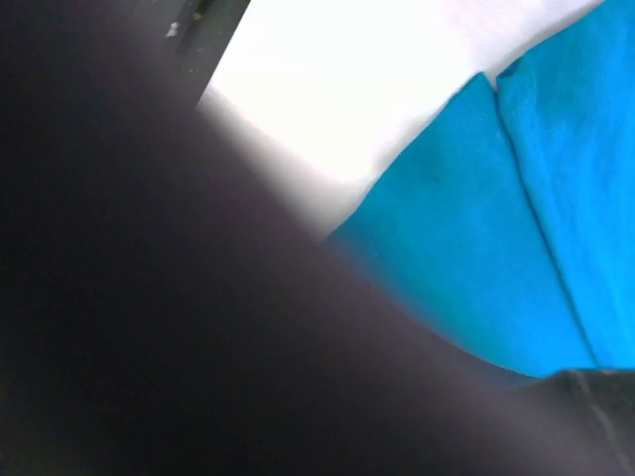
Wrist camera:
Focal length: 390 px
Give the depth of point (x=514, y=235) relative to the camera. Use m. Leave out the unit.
0.188
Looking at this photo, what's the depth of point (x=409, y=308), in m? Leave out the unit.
0.178
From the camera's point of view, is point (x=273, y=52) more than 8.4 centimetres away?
Yes.
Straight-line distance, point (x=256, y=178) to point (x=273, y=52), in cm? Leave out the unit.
4.4
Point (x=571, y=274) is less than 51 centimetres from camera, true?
Yes.
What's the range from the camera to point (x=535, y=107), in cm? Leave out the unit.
17.1
